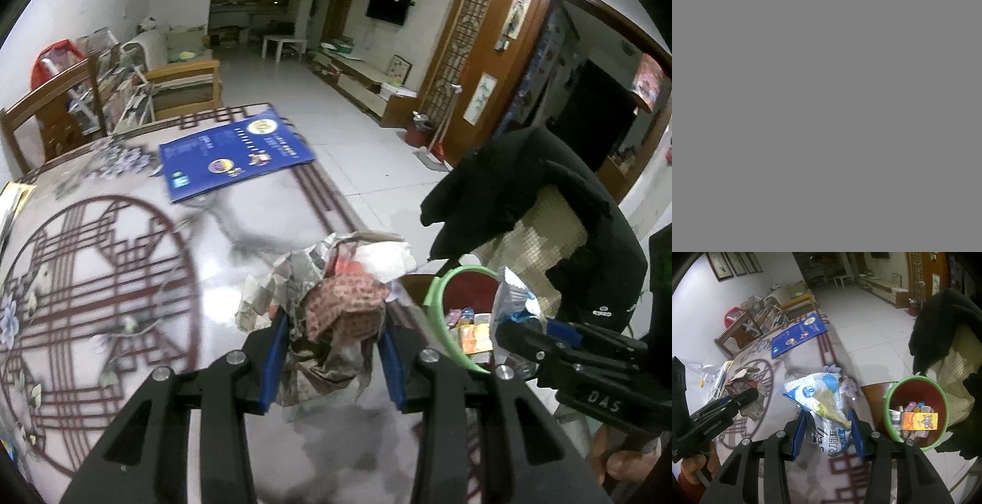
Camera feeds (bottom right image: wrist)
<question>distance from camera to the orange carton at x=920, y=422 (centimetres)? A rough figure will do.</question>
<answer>approx. 27 cm</answer>
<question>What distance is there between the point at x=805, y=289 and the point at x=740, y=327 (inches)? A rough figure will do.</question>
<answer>approx. 103 in</answer>
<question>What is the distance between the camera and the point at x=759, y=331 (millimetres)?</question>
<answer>approx. 938 mm</answer>
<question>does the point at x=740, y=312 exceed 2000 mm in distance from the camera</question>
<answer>no</answer>
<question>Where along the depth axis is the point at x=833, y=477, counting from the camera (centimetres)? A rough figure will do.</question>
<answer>approx. 19 cm</answer>
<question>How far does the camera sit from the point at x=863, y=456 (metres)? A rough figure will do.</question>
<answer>approx. 0.06 m</answer>
